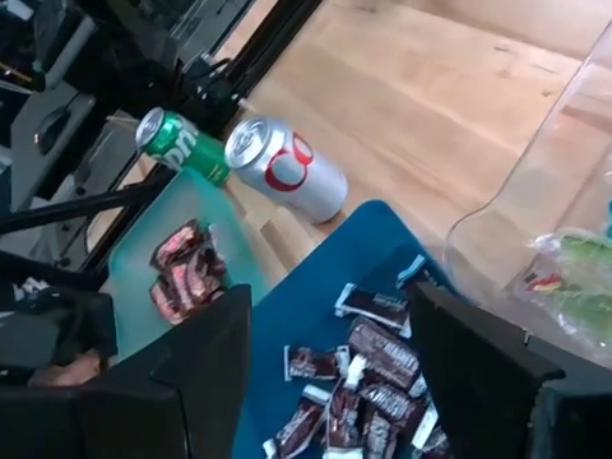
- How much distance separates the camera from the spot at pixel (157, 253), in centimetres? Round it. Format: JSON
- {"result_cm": 57}
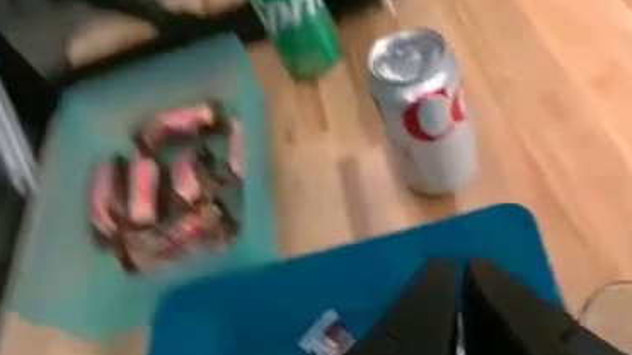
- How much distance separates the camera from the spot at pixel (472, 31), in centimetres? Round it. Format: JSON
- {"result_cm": 54}
